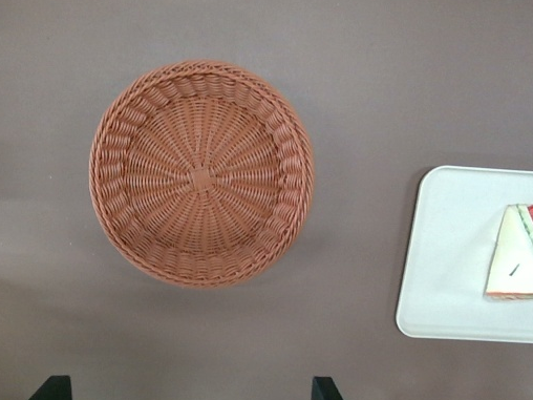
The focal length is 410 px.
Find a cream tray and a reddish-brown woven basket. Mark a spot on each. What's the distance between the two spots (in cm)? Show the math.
Cream tray: pixel (443, 256), depth ≈ 61.2 cm
Reddish-brown woven basket: pixel (199, 173), depth ≈ 56.4 cm
Gap across the image ≈ 38.2 cm
Depth gap = 61.2 - 56.4 = 4.8 cm
Distance = √(gap across the image² + depth gap²) = √(38.2² + 4.8²) = 38.5 cm
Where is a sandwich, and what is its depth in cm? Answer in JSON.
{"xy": [524, 254], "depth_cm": 55.6}
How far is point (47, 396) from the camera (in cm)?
13.0
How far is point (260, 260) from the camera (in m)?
0.560
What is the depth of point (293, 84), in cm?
55.2
